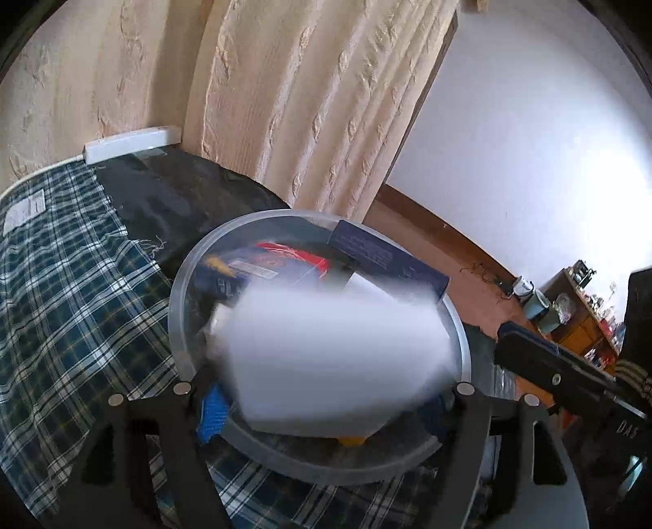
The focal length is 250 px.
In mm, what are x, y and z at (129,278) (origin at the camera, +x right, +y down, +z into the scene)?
(-146, 5, 149)

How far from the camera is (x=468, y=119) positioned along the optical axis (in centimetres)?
164.4

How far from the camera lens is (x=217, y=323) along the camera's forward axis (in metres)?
0.121

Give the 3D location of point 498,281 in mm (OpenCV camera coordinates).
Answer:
(1837, 95, 2121)

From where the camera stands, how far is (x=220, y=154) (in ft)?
1.493

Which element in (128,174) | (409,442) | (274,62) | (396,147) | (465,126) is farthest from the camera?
(465,126)

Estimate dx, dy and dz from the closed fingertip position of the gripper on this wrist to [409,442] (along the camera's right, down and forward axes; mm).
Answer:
(59, 80, 1)

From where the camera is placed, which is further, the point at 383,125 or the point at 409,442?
the point at 383,125

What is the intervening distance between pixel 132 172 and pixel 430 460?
0.449 metres

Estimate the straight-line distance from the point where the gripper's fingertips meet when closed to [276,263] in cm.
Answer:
5.9

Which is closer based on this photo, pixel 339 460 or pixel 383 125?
pixel 339 460

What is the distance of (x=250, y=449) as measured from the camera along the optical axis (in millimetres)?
86

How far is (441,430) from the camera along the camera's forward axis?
2.53 inches

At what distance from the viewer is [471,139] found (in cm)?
172.5

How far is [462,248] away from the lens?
2.247 metres

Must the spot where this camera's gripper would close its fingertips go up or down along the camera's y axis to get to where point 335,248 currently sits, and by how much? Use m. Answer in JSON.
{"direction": "up", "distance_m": 0.054}

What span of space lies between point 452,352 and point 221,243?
199mm

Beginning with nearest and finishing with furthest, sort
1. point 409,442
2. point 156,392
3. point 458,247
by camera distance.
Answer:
point 156,392, point 409,442, point 458,247

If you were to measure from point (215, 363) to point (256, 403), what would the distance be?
23 mm

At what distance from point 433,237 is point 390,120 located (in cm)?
155.5

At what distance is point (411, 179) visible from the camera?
2.213 m

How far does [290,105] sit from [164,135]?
0.337 m

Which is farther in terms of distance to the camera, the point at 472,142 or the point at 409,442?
the point at 472,142

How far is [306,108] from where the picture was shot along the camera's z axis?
54.4cm

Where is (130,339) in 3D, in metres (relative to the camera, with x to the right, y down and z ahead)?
(-0.122, 0.043, 0.122)

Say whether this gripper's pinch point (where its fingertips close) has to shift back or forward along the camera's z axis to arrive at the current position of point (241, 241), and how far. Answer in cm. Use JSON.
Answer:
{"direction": "forward", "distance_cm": 6.0}

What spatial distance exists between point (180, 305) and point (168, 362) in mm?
39
